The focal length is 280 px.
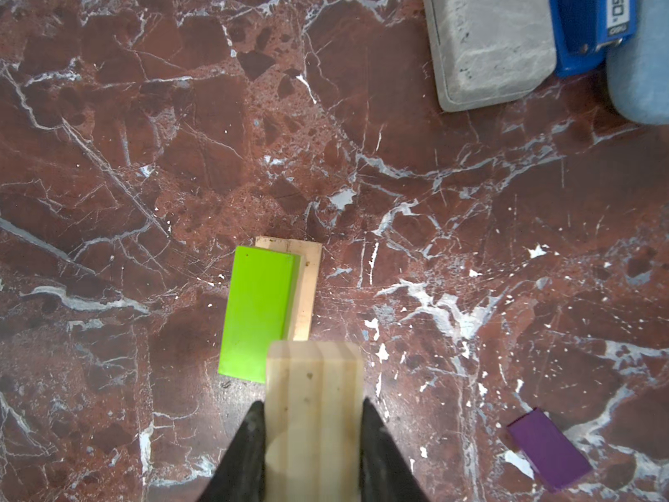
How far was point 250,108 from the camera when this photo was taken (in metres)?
0.236

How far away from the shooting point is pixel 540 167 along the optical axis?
0.783 feet

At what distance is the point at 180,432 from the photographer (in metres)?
0.237

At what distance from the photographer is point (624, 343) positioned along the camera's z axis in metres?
0.241

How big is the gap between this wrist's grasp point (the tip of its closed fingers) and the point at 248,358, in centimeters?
5.2

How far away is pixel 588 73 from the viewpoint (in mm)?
238

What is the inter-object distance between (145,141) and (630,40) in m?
0.367

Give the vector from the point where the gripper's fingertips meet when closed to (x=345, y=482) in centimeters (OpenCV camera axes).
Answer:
(1.3, 1.2, -1.1)

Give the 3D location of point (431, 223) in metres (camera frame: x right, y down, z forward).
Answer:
(0.077, -0.021, 0.238)

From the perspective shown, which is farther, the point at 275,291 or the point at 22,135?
the point at 22,135

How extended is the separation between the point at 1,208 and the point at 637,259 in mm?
544

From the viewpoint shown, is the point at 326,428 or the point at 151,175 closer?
the point at 326,428

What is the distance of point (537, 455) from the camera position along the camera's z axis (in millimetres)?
226

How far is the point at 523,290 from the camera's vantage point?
239mm

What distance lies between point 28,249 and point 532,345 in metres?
0.445

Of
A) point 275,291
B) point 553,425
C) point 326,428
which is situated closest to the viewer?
point 326,428

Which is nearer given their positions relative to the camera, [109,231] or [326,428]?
[326,428]

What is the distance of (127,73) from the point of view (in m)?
0.235

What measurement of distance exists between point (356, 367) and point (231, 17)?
283mm

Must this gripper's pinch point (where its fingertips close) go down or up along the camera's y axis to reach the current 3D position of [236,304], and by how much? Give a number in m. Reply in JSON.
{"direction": "up", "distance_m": 0.026}

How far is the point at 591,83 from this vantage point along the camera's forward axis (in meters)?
0.238

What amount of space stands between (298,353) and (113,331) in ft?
0.805

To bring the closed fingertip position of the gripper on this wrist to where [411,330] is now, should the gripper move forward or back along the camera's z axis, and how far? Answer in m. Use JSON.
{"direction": "forward", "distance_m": 0.145}

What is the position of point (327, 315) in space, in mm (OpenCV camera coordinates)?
(-7, 51, 238)

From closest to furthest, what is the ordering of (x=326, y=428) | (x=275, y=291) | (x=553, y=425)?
(x=326, y=428)
(x=275, y=291)
(x=553, y=425)

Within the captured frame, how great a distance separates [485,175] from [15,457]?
1.583 feet

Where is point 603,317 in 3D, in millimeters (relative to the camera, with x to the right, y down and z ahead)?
(207, 48, 240)
